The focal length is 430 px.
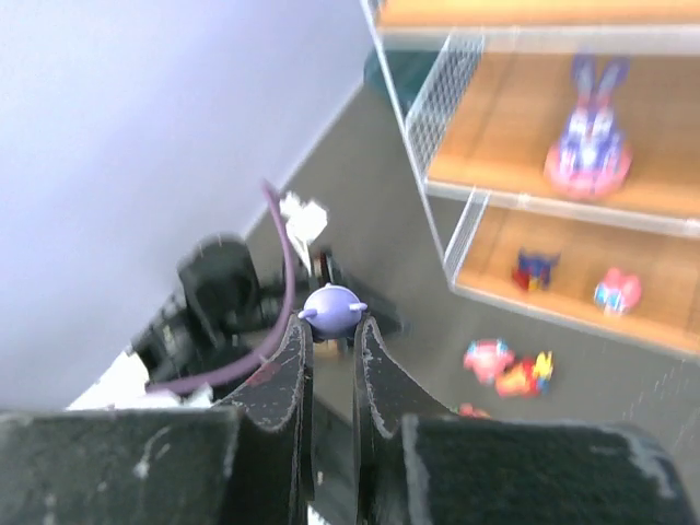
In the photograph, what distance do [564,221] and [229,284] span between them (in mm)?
463

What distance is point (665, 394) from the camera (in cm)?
47.7

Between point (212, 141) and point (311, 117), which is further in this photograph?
point (311, 117)

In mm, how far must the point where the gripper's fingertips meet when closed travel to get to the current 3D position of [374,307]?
306

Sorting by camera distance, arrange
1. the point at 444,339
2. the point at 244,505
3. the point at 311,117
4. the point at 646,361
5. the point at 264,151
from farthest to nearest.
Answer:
1. the point at 311,117
2. the point at 264,151
3. the point at 444,339
4. the point at 646,361
5. the point at 244,505

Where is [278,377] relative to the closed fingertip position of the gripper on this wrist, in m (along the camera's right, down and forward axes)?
(-0.011, 0.003, -0.058)

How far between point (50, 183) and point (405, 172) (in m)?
0.538

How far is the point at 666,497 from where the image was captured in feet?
0.100

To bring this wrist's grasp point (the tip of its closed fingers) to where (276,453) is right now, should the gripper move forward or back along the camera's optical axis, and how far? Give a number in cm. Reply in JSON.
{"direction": "back", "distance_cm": 11.1}

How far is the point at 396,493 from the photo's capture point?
0.035m

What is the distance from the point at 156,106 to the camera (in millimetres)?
648

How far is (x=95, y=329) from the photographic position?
712mm

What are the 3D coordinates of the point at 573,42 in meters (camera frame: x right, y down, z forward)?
(0.122, -0.122, 0.231)

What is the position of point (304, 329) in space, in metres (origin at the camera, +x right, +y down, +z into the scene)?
(-0.013, 0.018, 0.125)

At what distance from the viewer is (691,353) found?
480 millimetres

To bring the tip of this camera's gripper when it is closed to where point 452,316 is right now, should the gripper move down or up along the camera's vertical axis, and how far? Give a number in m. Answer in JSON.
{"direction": "down", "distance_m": 0.051}

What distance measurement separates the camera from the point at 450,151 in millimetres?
424

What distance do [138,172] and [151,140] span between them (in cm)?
5.3

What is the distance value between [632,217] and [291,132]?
0.673 meters

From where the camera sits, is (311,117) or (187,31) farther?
(311,117)

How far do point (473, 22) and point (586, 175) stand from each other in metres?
0.160

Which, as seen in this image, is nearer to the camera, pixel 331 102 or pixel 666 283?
pixel 666 283

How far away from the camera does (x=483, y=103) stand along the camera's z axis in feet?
1.437

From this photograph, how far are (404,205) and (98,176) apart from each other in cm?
47.1

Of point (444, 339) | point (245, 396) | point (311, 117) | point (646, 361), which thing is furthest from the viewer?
point (311, 117)

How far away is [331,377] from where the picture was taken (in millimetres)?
91

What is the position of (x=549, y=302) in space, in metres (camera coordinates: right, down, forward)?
(0.260, 0.047, 0.555)
